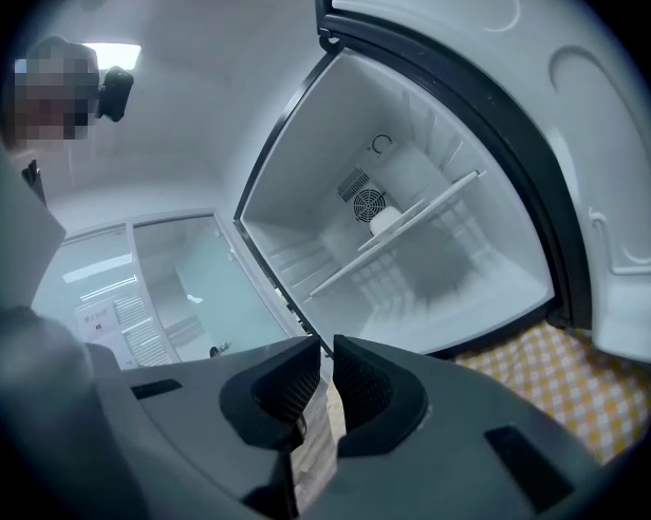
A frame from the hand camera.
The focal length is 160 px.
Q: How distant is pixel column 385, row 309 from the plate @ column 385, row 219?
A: about 264 millimetres
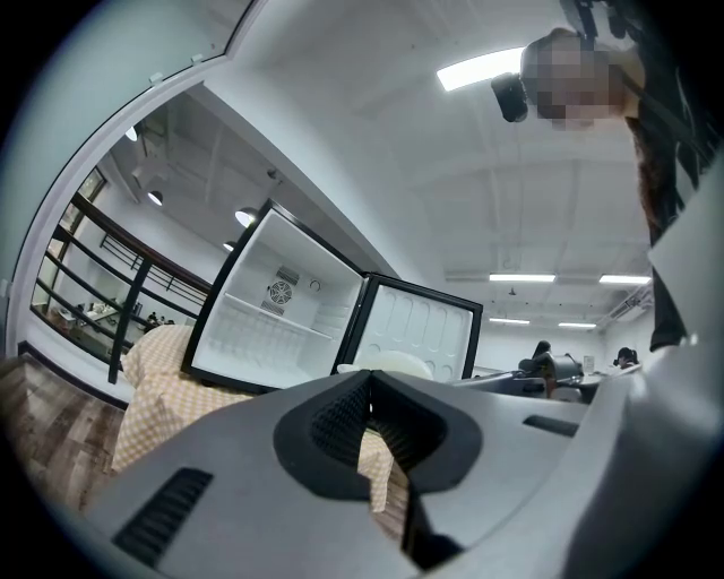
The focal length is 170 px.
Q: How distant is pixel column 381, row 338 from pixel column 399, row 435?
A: about 448 millimetres
